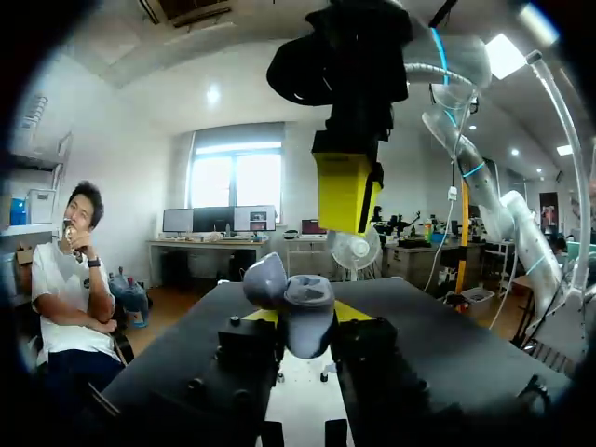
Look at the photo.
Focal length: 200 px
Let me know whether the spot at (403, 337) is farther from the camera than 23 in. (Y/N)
N

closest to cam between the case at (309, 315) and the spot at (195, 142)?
the case at (309, 315)

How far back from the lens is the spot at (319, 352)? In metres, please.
0.090 m

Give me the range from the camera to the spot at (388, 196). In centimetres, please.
283.1 cm

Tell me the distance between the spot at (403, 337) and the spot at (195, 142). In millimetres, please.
3598 mm

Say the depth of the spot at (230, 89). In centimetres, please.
179.4 cm

